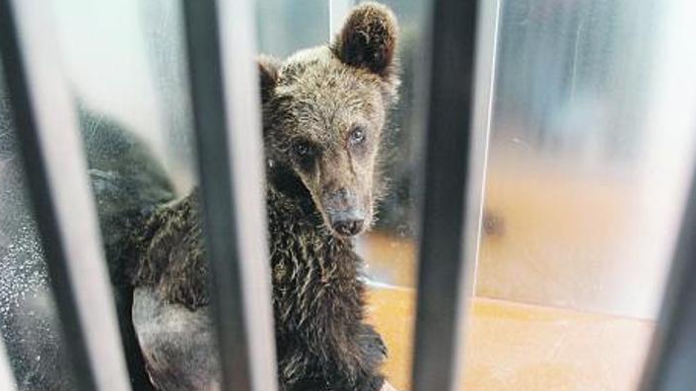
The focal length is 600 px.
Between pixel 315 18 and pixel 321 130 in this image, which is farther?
pixel 315 18

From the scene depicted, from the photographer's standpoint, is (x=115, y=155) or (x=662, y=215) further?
(x=662, y=215)

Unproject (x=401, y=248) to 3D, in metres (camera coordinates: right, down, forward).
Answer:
(0.13, 0.13, 1.48)

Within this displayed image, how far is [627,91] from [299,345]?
79 cm

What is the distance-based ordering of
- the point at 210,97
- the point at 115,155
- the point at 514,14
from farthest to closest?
the point at 514,14 > the point at 115,155 > the point at 210,97

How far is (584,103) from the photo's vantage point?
1.22 m

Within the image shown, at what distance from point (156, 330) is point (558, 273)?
88 centimetres

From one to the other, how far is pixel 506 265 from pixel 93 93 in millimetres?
953

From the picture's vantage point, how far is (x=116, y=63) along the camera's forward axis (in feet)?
3.11

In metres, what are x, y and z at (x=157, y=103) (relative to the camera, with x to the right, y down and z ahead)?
(-0.33, -0.16, 1.04)

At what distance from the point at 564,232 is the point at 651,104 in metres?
0.32

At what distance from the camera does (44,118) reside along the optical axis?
222 millimetres

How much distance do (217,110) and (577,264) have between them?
127 cm

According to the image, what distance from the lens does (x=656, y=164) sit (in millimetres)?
1194

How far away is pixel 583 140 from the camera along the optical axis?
124cm

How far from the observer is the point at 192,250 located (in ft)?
3.26

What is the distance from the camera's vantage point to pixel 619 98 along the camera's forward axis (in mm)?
1182

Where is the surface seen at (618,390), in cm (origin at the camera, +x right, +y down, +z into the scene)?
(53, 38, 115)

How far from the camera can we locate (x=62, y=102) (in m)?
0.23

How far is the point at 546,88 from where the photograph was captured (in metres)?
1.23

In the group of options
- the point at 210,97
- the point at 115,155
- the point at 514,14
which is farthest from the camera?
the point at 514,14

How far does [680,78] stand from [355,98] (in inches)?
23.9

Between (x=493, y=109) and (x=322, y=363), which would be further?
(x=493, y=109)
